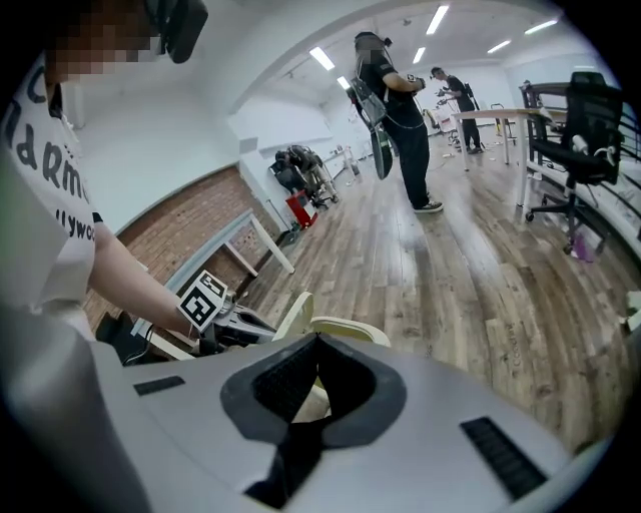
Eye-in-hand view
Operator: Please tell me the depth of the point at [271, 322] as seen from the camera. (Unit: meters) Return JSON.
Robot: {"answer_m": 1.161}
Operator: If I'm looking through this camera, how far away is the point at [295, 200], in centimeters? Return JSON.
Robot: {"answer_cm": 214.0}
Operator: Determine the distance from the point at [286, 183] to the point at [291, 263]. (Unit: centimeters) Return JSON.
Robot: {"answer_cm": 148.2}
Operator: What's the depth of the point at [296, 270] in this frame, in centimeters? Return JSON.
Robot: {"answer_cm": 158.0}
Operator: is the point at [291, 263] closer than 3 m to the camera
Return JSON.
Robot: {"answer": true}
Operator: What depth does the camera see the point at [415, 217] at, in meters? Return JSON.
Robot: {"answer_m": 1.247}
